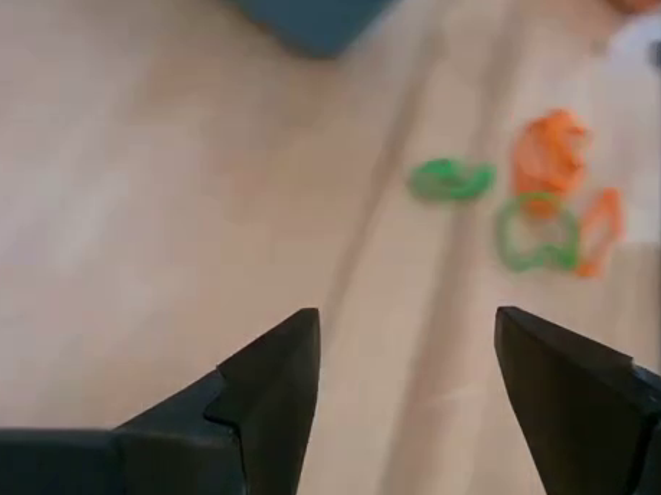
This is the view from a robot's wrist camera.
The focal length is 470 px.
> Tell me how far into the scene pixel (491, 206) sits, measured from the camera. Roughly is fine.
10 inches
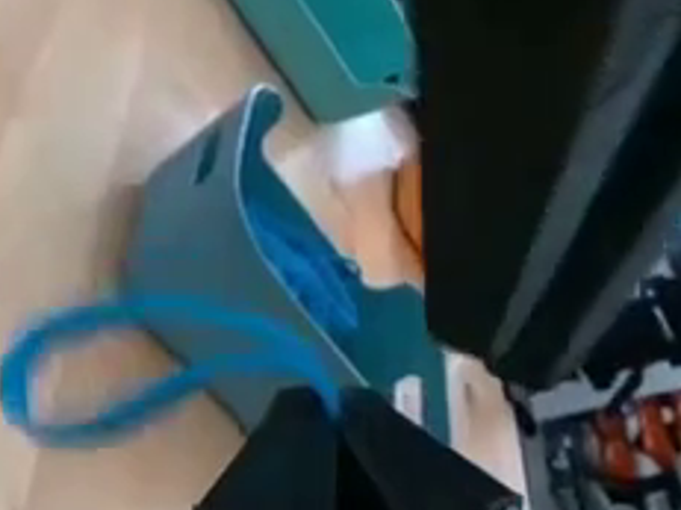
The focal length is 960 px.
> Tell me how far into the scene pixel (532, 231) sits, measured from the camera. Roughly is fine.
5 inches
